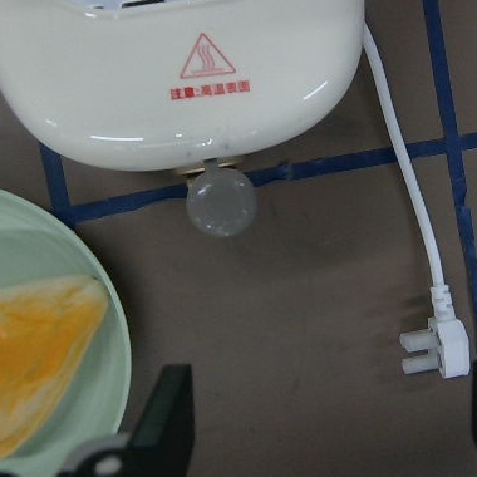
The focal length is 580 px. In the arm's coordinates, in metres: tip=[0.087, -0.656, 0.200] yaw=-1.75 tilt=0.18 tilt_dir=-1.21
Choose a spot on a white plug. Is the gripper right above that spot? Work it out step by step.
White plug: at (436, 345)
Going straight down, the gripper lands at: (260, 272)
Offset right in the picture ≈ 0.105 m
Offset up in the picture ≈ -0.047 m
Picture right, in the arm's axes = (cos(yaw), sin(yaw)) = (cos(-1.75), sin(-1.75)) = (-0.178, -0.984)
Picture up, in the arm's axes = (-sin(yaw), cos(yaw)) = (0.984, -0.178)
Move = offset right × picture right + offset up × picture up = 0.105 × (-0.178, -0.984) + (-0.047) × (0.984, -0.178) = (-0.065, -0.095) m
Target = tip + move = (0.087, -0.656) + (-0.065, -0.095) = (0.022, -0.751) m
Length of the move = √((-0.065)² + (-0.095)²) = 0.115 m
Lined up (within 0.02 m)? 0.115 ≥ 0.02, so no
